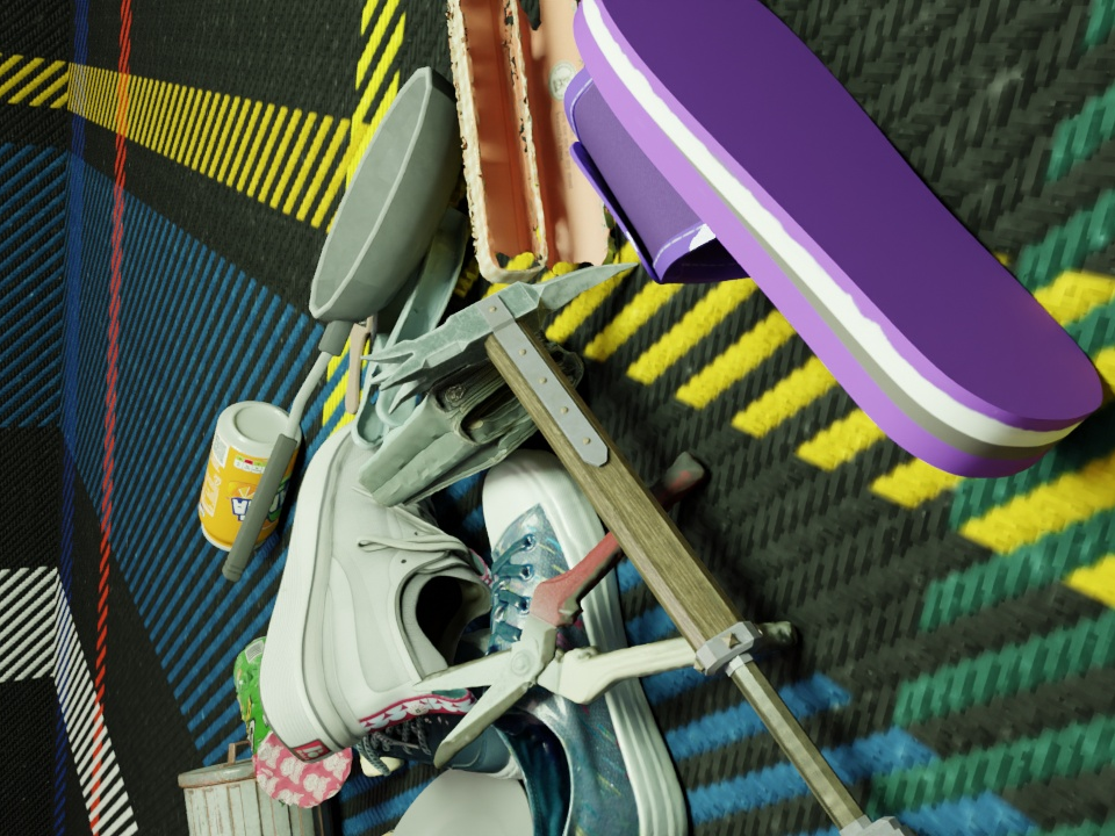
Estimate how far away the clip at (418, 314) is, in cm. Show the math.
Edge pixels: (449, 209), (373, 447)
True size across the view ≈ 15.9 cm
Apparent size = √((449 − 373)² + (447 − 209)²) = 250 px
Focal length ≈ 1070 px
Depth = focal length × true size / apparent size = 1070 × 15.9 / 250 = 68.1 cm
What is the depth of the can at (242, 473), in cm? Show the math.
Edge pixels: (260, 401), (225, 551)
True size across the view ≈ 14.8 cm
Apparent size = √((260 − 225)² + (551 − 401)²) = 154 px
Depth = focal length × true size / apparent size = 1070 × 14.8 / 154 = 102.8 cm
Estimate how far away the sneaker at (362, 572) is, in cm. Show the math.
Edge pixels: (351, 425), (288, 748)
True size across the view ≈ 20.7 cm
Apparent size = √((351 − 288)² + (748 − 425)²) = 329 px
Depth = focal length × true size / apparent size = 1070 × 20.7 / 329 = 67.3 cm
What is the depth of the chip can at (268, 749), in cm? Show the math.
Edge pixels: (234, 662), (335, 795)
True size across the view ≈ 14.0 cm
Apparent size = √((335 − 234)² + (795 − 662)²) = 167 px
Depth = focal length × true size / apparent size = 1070 × 14.0 / 167 = 89.7 cm
